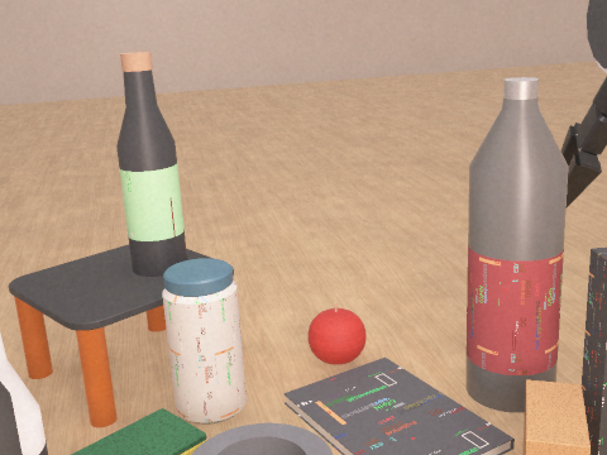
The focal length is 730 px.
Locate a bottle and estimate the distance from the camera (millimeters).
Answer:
[148, 175], 746 millimeters

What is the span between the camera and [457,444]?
63.4cm

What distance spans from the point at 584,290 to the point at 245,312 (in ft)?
1.476

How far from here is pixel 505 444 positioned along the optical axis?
63.6 cm

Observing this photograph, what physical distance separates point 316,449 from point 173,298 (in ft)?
0.634

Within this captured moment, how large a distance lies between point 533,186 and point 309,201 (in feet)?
2.747

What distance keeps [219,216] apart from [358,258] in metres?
0.358

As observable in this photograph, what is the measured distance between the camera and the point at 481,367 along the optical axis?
700 millimetres

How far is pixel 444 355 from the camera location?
0.810m

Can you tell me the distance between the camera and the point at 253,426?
0.613m

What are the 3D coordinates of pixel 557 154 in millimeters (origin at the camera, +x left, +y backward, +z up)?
(-224, -637, 64)

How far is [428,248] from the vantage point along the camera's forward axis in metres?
1.147

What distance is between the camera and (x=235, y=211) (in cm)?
140.1

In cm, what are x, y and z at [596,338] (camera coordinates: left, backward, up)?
(-24.2, -59.6, -9.1)

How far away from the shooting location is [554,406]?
58.5 centimetres
